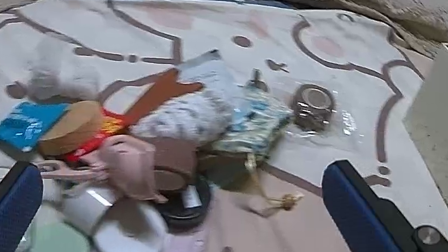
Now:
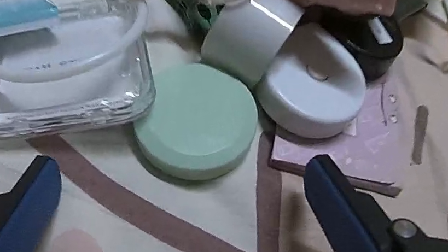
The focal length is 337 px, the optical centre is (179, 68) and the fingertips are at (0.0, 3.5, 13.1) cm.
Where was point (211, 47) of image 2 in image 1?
[66, 215]
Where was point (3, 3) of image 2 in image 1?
out of view
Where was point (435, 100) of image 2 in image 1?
[243, 241]
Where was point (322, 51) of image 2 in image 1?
[138, 217]
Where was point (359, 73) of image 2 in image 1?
[162, 230]
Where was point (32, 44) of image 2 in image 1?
out of view
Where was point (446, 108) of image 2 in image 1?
[254, 247]
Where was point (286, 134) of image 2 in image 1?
out of view
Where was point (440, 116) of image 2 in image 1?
out of view
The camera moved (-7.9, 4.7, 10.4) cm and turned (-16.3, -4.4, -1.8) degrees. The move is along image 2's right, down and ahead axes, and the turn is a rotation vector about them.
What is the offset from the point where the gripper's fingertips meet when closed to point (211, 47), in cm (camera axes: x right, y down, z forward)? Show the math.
Same point in image 1: (66, 215)
Lens distortion: too large to triangulate
Estimated depth: about 13.9 cm
Right of the camera = (x - centre x) * depth / focal length = (211 - 179) * 13.9 / 337 = 1.3 cm
Down from the camera = (y - centre y) * depth / focal length = (47 - 68) * 13.9 / 337 = -0.9 cm
Offset = (right, down, depth) - fingertips = (1.3, -0.9, 13.9) - (0.0, 3.5, 13.1) = (1.3, -4.4, 0.8) cm
Between the fingers? no
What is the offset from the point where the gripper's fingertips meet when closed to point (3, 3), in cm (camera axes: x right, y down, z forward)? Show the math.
Same point in image 1: out of view, so can't triangulate
Estimated depth: about 13.8 cm
Right of the camera: about -8.1 cm
Down from the camera: about -3.0 cm
Offset = (right, down, depth) - fingertips = (-8.1, -3.0, 13.8) - (0.0, 3.5, 13.1) = (-8.1, -6.5, 0.7) cm
Between the fingers? no
